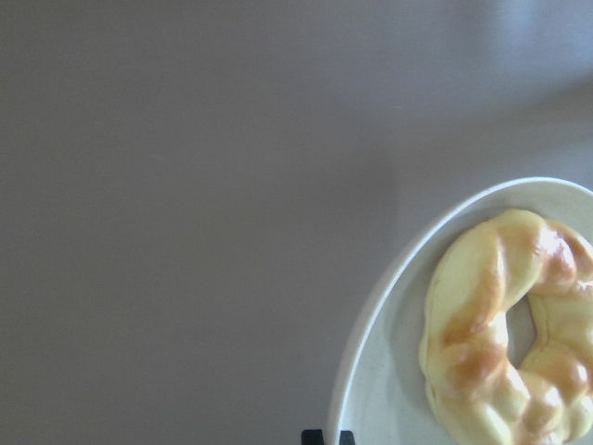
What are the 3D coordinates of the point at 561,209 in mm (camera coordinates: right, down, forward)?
(125, -7, 203)

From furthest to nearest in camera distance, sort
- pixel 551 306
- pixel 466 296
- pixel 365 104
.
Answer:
1. pixel 365 104
2. pixel 551 306
3. pixel 466 296

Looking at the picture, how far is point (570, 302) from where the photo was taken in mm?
196

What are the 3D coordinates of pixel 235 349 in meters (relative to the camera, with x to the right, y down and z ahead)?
(-0.037, 0.076, 0.264)

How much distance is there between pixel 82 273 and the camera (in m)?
0.235

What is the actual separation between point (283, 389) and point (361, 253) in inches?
3.98

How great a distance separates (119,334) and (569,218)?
0.242 m

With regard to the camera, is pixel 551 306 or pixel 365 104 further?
pixel 365 104

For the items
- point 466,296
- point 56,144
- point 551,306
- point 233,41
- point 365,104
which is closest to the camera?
point 466,296

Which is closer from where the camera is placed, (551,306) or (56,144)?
(551,306)

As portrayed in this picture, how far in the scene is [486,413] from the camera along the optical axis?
17.0 centimetres

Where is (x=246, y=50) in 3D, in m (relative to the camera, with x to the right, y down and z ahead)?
(-0.029, -0.102, 0.252)

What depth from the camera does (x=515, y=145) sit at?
0.318 meters

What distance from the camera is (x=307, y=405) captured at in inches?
11.10

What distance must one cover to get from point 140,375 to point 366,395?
13.9 centimetres

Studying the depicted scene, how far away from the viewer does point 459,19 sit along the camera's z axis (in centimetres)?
29.5

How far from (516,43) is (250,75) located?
0.200 metres

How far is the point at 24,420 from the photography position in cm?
22.9

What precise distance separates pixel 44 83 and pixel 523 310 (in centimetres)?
26.5

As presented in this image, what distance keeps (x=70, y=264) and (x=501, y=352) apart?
0.215 metres

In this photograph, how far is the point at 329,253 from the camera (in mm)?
279

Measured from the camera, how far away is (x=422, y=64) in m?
0.289

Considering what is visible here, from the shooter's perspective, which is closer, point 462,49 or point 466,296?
point 466,296
